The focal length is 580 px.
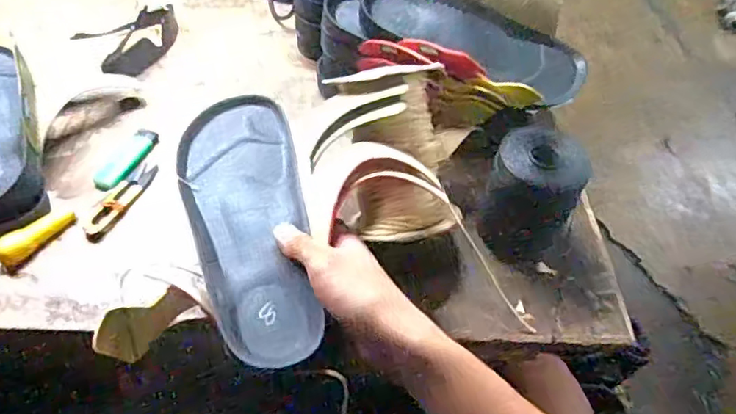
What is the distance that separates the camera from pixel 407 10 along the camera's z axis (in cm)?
59.3

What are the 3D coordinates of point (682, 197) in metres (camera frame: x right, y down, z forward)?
(0.809, -0.025, 1.502)

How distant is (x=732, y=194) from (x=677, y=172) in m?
0.141

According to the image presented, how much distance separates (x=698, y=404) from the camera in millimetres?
1229

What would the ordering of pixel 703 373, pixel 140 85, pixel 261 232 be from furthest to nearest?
pixel 703 373, pixel 140 85, pixel 261 232

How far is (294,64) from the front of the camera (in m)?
0.709

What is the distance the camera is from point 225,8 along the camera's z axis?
778mm

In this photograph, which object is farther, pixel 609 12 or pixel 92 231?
pixel 609 12

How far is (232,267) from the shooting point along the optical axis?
0.438 metres

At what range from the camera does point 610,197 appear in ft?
4.693

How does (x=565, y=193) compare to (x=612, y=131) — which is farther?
(x=612, y=131)

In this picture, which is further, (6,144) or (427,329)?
(6,144)

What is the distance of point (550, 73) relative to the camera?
60.8cm

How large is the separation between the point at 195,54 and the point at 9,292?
351 mm

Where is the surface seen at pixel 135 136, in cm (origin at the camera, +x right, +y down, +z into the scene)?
(-24.6, -7.5, 60.3)

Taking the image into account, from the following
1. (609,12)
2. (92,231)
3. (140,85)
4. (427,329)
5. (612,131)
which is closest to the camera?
(427,329)

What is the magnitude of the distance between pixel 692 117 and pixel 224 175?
1628 mm

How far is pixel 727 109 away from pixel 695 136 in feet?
0.456

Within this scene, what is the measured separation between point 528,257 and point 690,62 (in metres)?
1.637

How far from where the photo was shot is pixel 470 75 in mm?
569

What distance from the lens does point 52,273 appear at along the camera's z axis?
50.0cm

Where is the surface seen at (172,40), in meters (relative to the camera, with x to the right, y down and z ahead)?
(-0.245, -0.209, 0.711)

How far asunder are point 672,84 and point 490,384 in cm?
171.3
